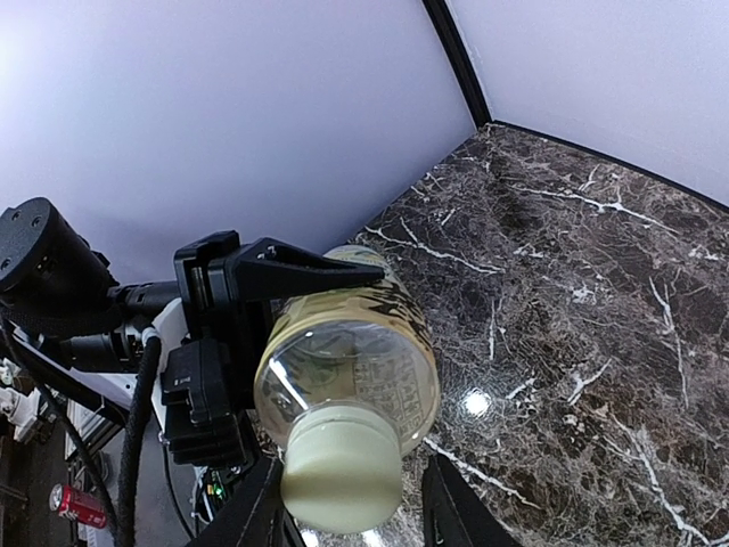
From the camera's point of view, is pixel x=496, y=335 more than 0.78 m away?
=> no
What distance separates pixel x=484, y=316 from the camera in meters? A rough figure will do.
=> 0.48 m
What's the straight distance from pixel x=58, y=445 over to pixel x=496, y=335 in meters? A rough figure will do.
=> 1.15 m
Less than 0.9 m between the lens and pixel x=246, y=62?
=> yes
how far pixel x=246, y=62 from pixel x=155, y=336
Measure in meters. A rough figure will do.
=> 0.54 m
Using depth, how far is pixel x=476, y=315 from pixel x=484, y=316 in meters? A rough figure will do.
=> 0.01 m
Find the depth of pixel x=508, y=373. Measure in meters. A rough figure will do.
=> 0.42 m
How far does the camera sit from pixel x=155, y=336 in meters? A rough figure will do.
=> 0.14 m
